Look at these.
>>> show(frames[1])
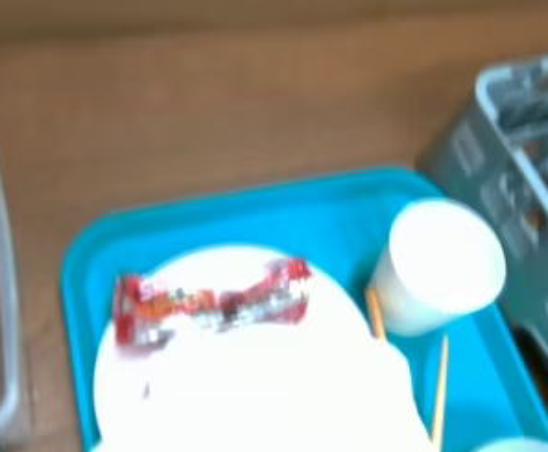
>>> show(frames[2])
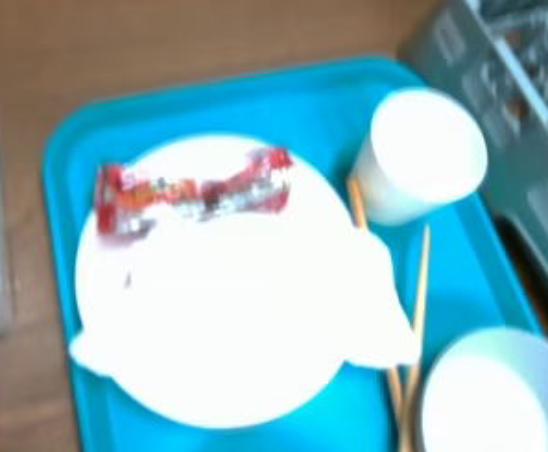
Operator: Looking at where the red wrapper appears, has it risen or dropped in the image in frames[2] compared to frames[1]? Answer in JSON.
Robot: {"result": "risen"}
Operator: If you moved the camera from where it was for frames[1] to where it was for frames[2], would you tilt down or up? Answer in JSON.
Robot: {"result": "down"}
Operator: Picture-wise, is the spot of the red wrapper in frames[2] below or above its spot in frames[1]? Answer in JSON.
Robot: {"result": "above"}
